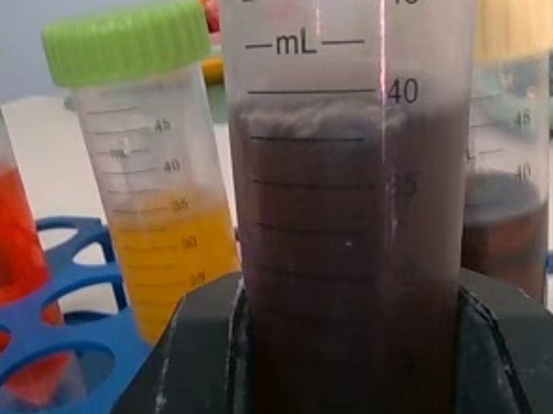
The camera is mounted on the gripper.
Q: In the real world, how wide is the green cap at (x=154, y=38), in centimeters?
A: roughly 1.5 centimeters
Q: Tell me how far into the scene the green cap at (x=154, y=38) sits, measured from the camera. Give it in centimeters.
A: roughly 14.6 centimeters
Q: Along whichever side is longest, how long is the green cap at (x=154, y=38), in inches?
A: roughly 1.3 inches
